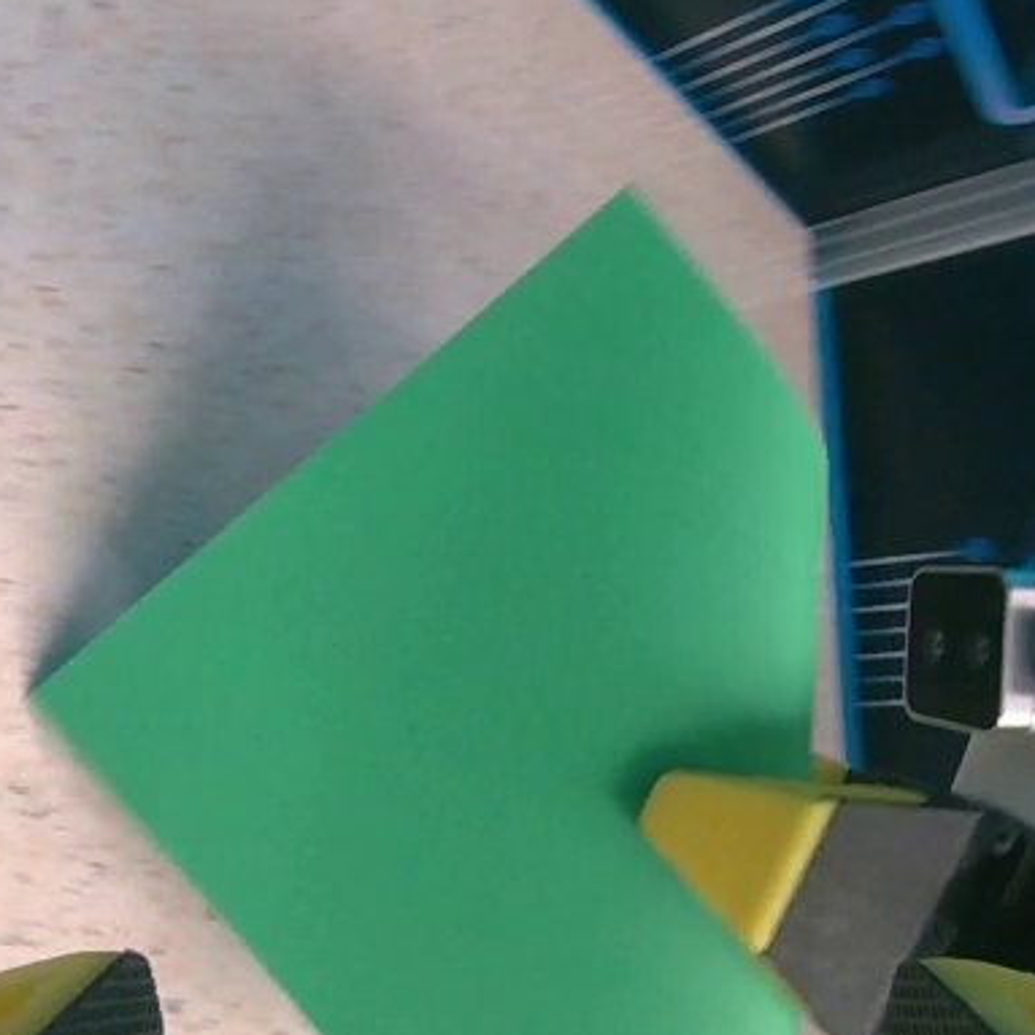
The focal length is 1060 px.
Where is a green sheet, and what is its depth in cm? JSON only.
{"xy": [393, 717], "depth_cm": 25.0}
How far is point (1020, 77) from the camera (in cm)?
65.7
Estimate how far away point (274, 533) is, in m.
0.253
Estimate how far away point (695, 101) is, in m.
0.663
